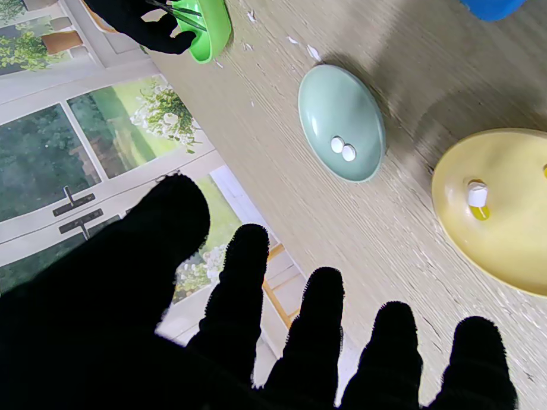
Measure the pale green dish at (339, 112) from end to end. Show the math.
Physical span ≈ 9.3 cm
Edges: (314, 67), (370, 177)
Span in the image = √((370 - 314)² + (177 - 67)²) = 123 px
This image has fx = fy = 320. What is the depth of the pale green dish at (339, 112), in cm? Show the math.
Depth = focal length × physical span / span in the image = 320 × 9.3 / 123 = 24.2 cm
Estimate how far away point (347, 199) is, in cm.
29.1
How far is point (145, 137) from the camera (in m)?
0.72
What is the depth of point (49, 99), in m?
0.72
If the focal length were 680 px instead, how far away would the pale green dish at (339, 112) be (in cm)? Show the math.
Depth = focal length × physical span / span in the image = 680 × 9.3 / 123 = 51.4 cm
